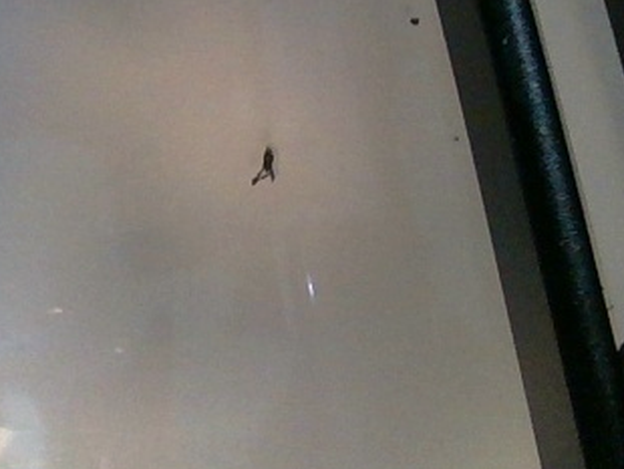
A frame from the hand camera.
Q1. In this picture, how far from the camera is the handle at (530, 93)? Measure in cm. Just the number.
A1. 9

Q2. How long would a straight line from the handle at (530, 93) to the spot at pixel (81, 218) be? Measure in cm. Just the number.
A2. 20

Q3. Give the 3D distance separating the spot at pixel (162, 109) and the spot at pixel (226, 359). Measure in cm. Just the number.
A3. 9

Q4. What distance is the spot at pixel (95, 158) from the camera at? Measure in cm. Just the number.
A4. 27

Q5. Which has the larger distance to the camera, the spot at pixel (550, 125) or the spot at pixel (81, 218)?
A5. spot at pixel (81, 218)

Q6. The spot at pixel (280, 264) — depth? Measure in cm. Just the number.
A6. 28

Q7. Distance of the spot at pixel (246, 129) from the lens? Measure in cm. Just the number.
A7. 28

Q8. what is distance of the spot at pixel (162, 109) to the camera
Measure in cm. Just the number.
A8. 28

